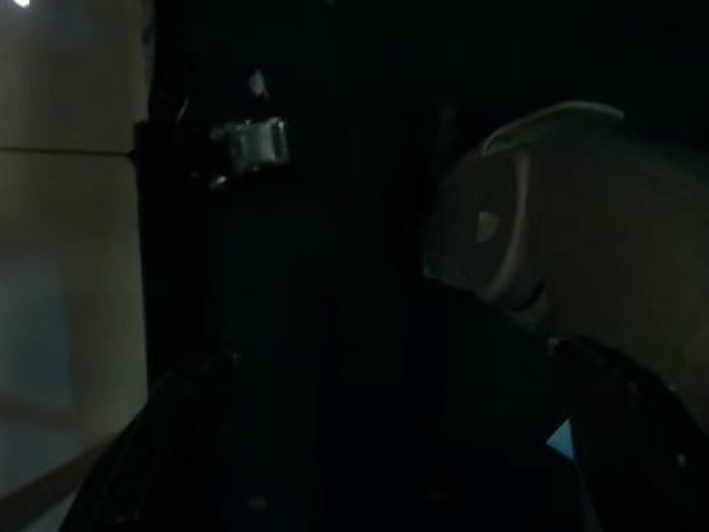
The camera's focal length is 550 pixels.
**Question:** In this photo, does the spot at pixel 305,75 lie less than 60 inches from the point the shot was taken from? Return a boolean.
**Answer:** true

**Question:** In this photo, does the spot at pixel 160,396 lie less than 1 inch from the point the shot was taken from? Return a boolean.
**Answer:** false

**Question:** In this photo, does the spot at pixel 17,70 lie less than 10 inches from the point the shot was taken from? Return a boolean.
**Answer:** false

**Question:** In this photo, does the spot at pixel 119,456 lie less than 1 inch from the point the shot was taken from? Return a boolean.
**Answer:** false

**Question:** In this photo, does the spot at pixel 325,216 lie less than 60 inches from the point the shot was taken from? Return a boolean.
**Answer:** true

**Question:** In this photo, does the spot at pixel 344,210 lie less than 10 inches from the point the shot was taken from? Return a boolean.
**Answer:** false

